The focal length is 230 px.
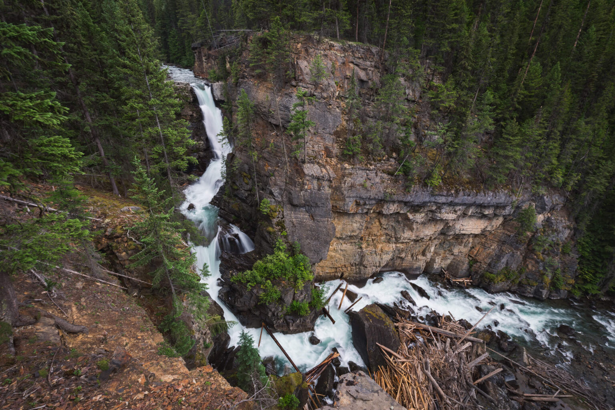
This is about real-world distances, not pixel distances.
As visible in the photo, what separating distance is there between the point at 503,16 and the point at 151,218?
41.1 metres

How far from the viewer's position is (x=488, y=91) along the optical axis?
20422 mm

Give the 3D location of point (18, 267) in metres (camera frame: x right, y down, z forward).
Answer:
(-7.67, 1.65, 6.06)

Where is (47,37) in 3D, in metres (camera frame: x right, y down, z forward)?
(-13.61, -8.78, 11.94)

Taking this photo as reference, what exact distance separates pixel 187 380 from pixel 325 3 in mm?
32958

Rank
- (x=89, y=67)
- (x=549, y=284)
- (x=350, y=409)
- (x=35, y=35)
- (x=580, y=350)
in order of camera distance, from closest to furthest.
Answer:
(x=35, y=35) → (x=350, y=409) → (x=89, y=67) → (x=580, y=350) → (x=549, y=284)

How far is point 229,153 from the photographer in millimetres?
23391

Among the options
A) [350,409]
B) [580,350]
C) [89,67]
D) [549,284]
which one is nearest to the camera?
[350,409]

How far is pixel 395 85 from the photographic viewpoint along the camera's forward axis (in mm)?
20500

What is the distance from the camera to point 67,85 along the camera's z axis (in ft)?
45.4

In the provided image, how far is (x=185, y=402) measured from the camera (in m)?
7.62

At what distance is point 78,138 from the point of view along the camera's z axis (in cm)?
1573

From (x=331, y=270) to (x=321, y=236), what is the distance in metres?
4.76

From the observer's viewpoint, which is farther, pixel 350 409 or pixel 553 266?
pixel 553 266

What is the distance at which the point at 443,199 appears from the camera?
21.3 metres

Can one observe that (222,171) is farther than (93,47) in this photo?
Yes

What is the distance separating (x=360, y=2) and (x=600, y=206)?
35.1 metres

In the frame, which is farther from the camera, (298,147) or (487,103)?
(487,103)

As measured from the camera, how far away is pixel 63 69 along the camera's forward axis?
8031mm

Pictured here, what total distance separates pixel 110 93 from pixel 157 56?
17.1 meters

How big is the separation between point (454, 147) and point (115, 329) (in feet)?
88.5

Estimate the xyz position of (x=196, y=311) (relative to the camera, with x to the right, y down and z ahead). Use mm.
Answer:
(-5580, 5359, 11469)

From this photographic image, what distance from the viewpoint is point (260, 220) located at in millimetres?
19531
